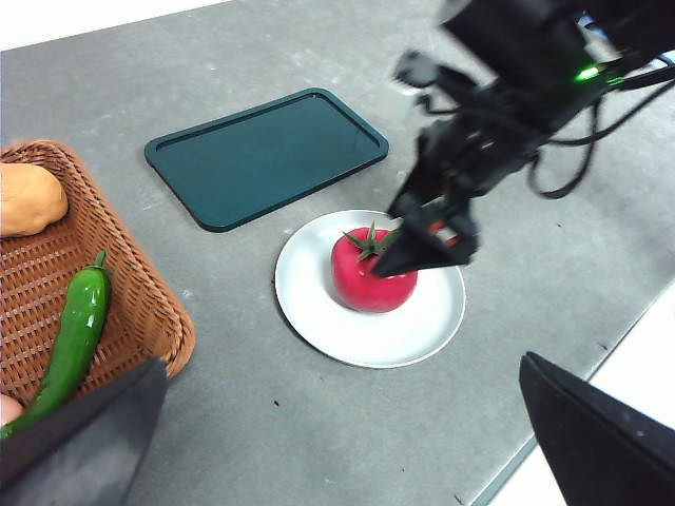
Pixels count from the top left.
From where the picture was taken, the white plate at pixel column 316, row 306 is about 459 millimeters away.
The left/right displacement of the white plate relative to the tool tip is 29 millimeters left.
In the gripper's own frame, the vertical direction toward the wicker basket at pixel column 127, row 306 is down.
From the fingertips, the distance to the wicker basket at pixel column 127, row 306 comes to 335 millimeters.
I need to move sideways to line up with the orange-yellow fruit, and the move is 278 millimeters left.
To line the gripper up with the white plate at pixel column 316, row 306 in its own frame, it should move 29 millimeters left and 137 millimeters down.
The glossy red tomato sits 312 millimeters from the gripper's fingertips.
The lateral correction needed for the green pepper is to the left.
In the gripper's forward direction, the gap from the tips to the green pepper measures 220 millimeters.
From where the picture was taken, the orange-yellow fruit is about 418 millimeters away.
